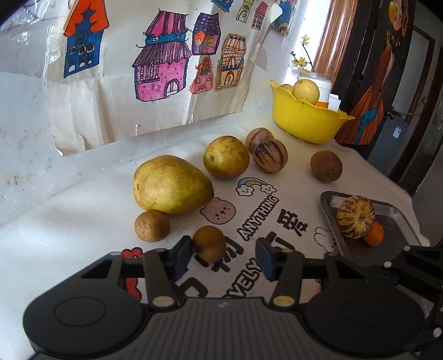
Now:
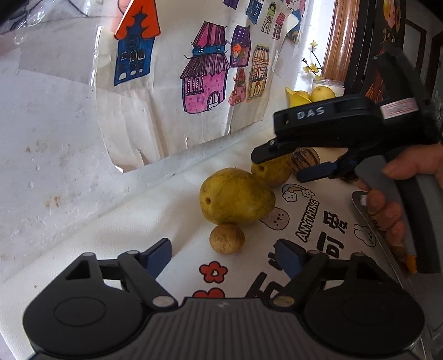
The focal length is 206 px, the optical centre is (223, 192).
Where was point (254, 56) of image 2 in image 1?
[225, 44]
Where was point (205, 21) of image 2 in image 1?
[160, 10]
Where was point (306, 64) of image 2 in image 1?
[294, 57]
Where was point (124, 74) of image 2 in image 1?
[73, 66]
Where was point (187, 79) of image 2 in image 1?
[140, 67]
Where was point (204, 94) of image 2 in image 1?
[160, 82]
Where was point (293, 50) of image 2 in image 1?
[280, 43]
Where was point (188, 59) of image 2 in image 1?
[140, 48]
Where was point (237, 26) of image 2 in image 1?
[201, 14]
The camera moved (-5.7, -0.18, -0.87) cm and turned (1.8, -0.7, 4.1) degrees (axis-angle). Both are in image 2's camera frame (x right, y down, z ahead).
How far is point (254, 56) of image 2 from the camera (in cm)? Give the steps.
In image 1: (225, 44)
Lens distortion: too large to triangulate
Depth ≈ 26.6 cm
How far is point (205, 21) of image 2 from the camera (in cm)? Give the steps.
In image 1: (160, 10)
Lens distortion: too large to triangulate
Depth ≈ 15.6 cm
